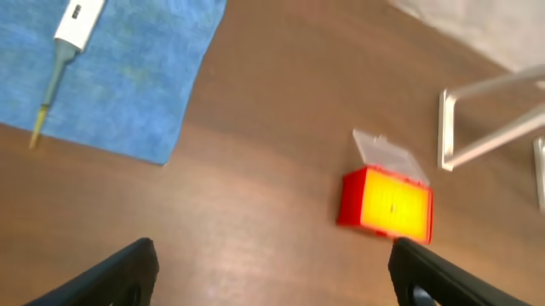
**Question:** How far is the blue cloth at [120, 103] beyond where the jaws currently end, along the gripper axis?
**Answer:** The forward distance from the fingertips along the gripper's pointing direction to the blue cloth at [120, 103] is 26.7 centimeters.

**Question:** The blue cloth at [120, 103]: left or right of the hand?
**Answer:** With the gripper as reference, the blue cloth at [120, 103] sits to the left.

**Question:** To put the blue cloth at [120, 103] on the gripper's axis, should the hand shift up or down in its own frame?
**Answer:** In the tool frame, the vertical direction toward the blue cloth at [120, 103] is down.

